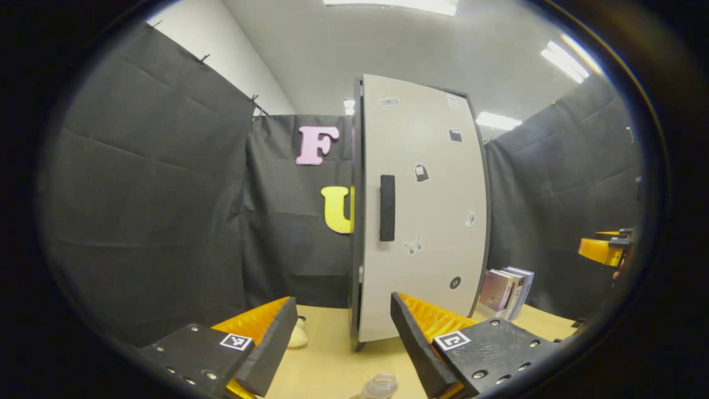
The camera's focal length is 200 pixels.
In the depth comparison of the spot at pixel [485, 294] and the spot at pixel [436, 80], the closer one is the spot at pixel [485, 294].
When the spot at pixel [305, 59] and the spot at pixel [431, 234] are compared by camera distance, the farther is the spot at pixel [305, 59].
The distance between the lens and the spot at pixel [344, 258] is 115.6 centimeters.
Of the spot at pixel [218, 109] and the spot at pixel [410, 337], the camera is closer to the spot at pixel [410, 337].
Between the spot at pixel [305, 59] and the spot at pixel [436, 80], the distance is 206.9 centimeters.
The spot at pixel [410, 337] and the spot at pixel [485, 294] sit about 97.6 centimeters from each other.
